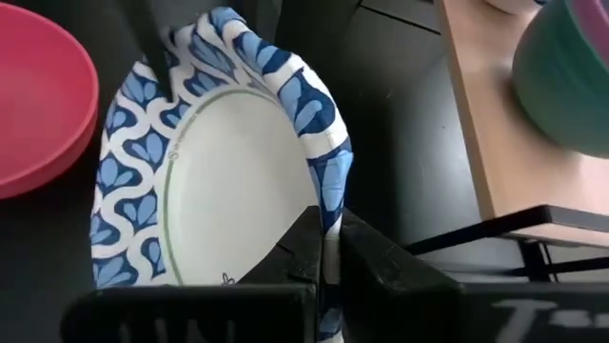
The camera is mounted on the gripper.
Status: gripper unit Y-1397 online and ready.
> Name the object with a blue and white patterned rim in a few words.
A patterned plate
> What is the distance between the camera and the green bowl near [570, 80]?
about 213mm
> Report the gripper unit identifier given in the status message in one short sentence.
The gripper unit identifier is Y-1397.
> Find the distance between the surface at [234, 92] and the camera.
about 151mm
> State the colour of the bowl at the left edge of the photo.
The bowl at the left edge is pinkish red.
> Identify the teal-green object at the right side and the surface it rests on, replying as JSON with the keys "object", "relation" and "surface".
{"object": "green bowl", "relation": "on", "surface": "light wooden surface"}
